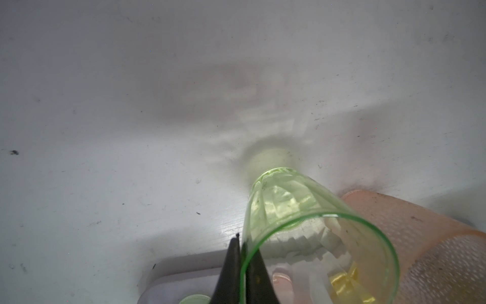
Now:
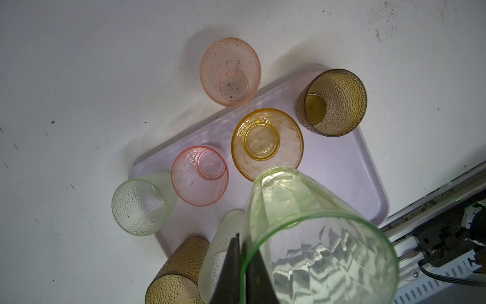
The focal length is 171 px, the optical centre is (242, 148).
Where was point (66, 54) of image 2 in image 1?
[82, 39]
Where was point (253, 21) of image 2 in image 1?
[426, 134]
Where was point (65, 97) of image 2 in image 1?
[55, 117]
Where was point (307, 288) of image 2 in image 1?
moved
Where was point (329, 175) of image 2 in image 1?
out of view
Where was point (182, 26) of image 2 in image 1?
[322, 92]
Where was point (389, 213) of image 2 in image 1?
out of view
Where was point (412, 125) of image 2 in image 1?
out of view
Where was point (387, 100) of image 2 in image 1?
out of view
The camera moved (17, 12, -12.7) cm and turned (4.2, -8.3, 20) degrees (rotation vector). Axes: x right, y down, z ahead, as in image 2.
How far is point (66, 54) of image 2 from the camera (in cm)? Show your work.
Same point in image 1: (82, 39)
Lens distortion: small, but non-square pixels can throw off triangulation
Depth ≈ 28.4 cm
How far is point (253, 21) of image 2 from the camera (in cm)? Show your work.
Same point in image 1: (426, 134)
Lens distortion: small, but non-square pixels can throw off triangulation
Depth ≈ 26.9 cm
